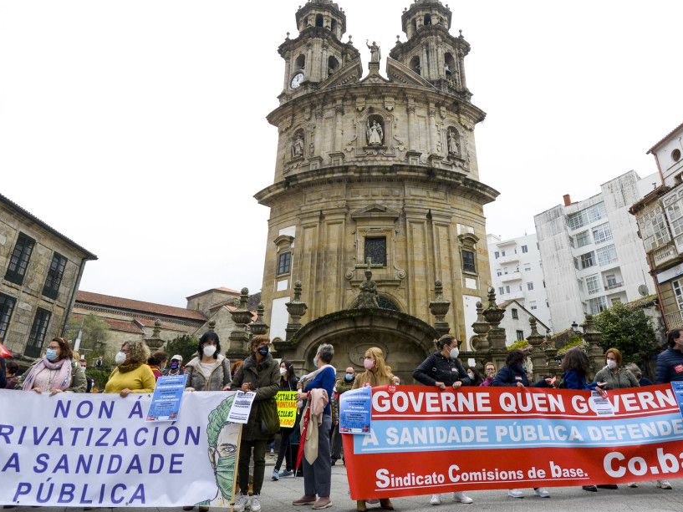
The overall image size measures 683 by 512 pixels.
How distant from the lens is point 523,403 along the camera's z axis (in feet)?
18.2

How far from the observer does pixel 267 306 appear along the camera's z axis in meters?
22.7

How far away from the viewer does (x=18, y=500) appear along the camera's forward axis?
194 inches

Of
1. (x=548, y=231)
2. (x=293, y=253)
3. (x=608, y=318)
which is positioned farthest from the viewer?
(x=548, y=231)

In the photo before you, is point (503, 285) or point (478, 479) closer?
point (478, 479)

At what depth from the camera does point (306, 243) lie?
22.2 metres

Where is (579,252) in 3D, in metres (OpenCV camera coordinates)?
(24.38, -0.35, 45.25)

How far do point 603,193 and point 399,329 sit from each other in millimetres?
37319

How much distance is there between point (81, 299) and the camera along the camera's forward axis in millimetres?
55817

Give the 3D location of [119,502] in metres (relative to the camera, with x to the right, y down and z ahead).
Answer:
(-2.26, 2.52, 4.90)

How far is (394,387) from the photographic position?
5278mm

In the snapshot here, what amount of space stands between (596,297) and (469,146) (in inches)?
1039

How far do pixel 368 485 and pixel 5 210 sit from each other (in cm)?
2350

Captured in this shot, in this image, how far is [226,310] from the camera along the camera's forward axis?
48.1m

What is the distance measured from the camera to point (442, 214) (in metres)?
22.3

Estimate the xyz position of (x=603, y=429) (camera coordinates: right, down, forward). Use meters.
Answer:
(3.29, 2.18, 5.56)

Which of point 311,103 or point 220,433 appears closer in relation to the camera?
point 220,433

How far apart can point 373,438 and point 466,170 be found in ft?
73.1

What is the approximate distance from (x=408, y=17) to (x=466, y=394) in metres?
31.9

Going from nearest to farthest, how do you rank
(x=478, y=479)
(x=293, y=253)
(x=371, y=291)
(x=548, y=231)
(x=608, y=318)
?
(x=478, y=479) → (x=371, y=291) → (x=293, y=253) → (x=608, y=318) → (x=548, y=231)

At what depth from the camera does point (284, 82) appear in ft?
98.0

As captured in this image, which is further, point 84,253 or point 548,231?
point 548,231

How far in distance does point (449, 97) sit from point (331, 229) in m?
10.7
